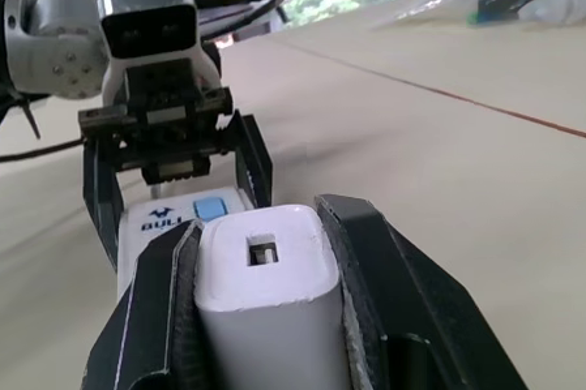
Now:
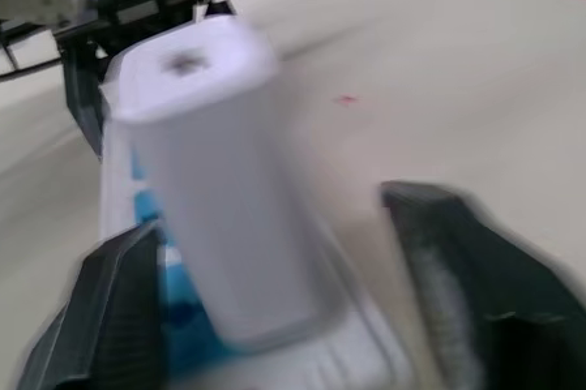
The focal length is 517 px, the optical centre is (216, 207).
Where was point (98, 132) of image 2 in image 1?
[114, 233]
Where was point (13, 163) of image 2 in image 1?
[22, 239]
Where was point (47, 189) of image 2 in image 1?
[54, 275]
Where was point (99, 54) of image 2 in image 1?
[121, 145]
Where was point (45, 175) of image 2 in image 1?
[53, 258]
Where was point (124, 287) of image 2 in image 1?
on the gripper
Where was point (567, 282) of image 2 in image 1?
on the gripper
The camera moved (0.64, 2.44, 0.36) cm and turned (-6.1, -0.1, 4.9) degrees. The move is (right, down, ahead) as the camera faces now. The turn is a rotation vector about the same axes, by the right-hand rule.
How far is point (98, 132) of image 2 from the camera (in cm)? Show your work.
Same point in image 1: (114, 233)
Lens distortion: small
Corrected for the turn = (114, 233) rotated by (6.1, 0.1, -4.9) degrees = (115, 187)
Disparity in y = 187 − 132 = 55 px
Pixels from centre = 187 − 207 = -20 px
Depth = (focal length × move down − pixels from centre × move ahead) / disparity = (517 × 2.44 − (-20) × 0.36) / 55 = (1261.48 − (-7.2)) / 55 = 1268.68 / 55 = 23.1 cm
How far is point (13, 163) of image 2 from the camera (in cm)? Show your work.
Same point in image 1: (22, 239)
Lens distortion: small
Corrected for the turn = (22, 239) rotated by (6.1, 0.1, -4.9) degrees = (25, 200)
Disparity in y = 200 − 163 = 37 px
Pixels from centre = 200 − 207 = -7 px
Depth = (focal length × move down − pixels from centre × move ahead) / disparity = (517 × 2.44 − (-7) × 0.36) / 37 = (1261.48 − (-2.52)) / 37 = 1264 / 37 = 34.2 cm
